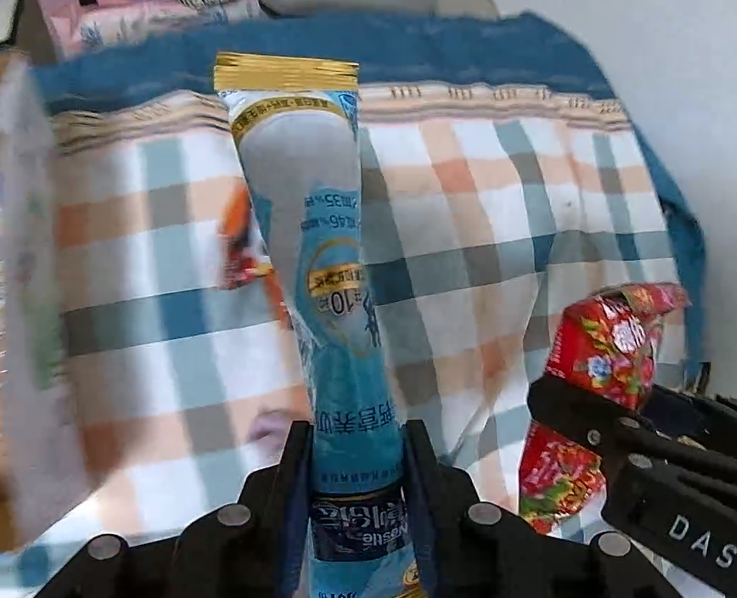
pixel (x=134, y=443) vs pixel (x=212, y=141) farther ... pixel (x=212, y=141)
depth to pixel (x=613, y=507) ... 3.8 inches
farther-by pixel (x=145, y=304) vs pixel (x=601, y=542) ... 7.1 inches
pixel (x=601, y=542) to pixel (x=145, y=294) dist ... 10.4 inches
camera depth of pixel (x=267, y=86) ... 3.9 inches
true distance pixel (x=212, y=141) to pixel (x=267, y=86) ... 8.2 inches
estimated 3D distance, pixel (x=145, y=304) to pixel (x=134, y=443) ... 3.4 inches
